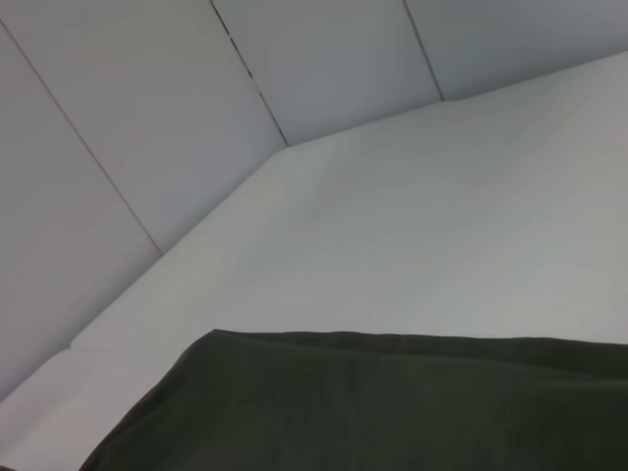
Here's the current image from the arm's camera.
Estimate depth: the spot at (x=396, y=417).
About 16.2 inches
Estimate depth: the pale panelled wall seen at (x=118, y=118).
About 38.0 inches
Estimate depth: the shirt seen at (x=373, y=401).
About 17.3 inches
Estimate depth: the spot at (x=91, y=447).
About 22.9 inches
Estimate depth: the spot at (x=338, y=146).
About 41.5 inches
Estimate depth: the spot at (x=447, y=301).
About 19.8 inches
